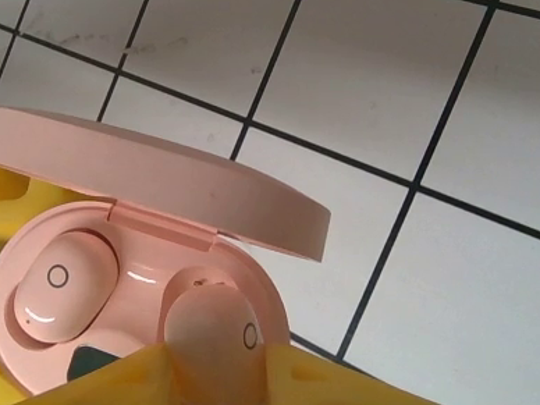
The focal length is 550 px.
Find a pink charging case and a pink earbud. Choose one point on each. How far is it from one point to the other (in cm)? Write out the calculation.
Pink charging case: pixel (131, 266), depth ≈ 10.2 cm
Pink earbud: pixel (212, 331), depth ≈ 8.4 cm
Difference in the image plane ≈ 1.6 cm
Depth difference = 10.2 − 8.4 = 1.8 cm
Total distance = √(difference in the image plane² + depth difference²) = √(1.6² + 1.8²) = 2.4 cm
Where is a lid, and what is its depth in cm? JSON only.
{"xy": [153, 174], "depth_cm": 6.8}
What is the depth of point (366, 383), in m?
0.075
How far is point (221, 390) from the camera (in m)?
0.085
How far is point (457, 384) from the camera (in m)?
0.265
